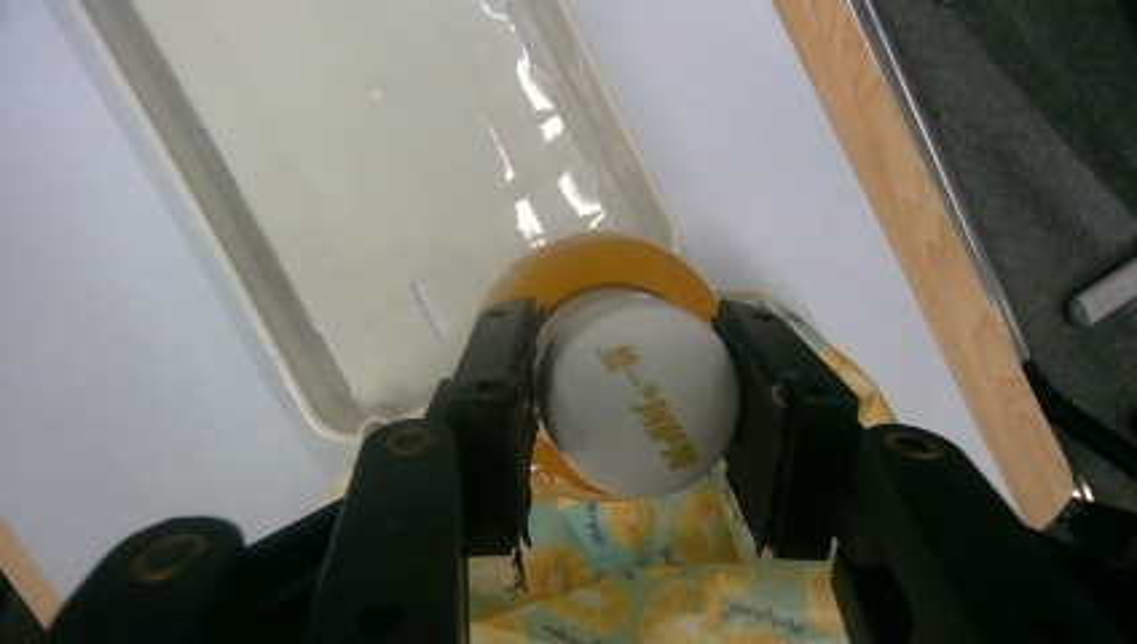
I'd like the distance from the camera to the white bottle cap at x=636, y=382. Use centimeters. 8.6 centimeters
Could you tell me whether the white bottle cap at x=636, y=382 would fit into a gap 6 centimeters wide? Yep
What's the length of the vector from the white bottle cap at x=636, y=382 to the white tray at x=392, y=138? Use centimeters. 26.8 centimeters
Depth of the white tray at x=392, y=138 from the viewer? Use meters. 0.309 meters
